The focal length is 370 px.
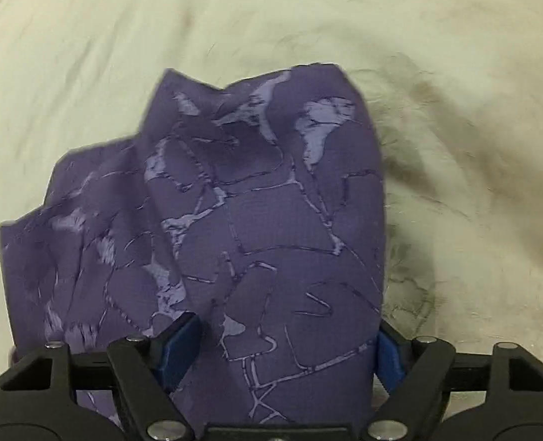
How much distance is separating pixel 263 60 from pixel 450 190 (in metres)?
0.154

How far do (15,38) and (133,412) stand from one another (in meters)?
0.849

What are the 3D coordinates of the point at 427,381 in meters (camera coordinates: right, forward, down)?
(0.034, 0.071, 0.035)

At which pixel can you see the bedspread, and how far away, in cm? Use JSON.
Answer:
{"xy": [501, 107], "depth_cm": 15.8}

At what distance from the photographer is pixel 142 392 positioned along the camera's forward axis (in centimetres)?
6.9

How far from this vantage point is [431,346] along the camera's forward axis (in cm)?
9.0

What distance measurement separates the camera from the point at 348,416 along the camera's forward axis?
10.8 centimetres

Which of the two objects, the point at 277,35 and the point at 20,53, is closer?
the point at 277,35

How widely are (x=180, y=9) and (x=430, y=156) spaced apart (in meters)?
0.306

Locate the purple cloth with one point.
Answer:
(255, 217)

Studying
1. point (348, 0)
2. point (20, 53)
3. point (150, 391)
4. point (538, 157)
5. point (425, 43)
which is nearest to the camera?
point (150, 391)

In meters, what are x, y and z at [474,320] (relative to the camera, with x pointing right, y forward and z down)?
(0.084, 0.134, 0.040)

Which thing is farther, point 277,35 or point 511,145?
point 277,35

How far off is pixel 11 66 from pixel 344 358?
2.335ft

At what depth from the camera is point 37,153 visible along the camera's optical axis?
34.1 cm

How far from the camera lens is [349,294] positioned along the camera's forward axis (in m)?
0.119

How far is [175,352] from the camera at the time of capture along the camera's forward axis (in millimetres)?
106

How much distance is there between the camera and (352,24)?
0.216 m

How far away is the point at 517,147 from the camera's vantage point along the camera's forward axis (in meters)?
0.150
